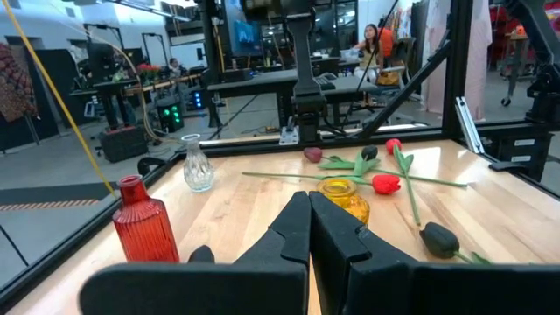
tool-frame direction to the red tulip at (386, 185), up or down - down
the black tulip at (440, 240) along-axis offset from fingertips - 7.0 inches
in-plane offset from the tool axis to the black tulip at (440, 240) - 6.8 inches to the right, then 5.6 inches down
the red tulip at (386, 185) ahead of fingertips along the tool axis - 13.5 inches
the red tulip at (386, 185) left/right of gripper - right
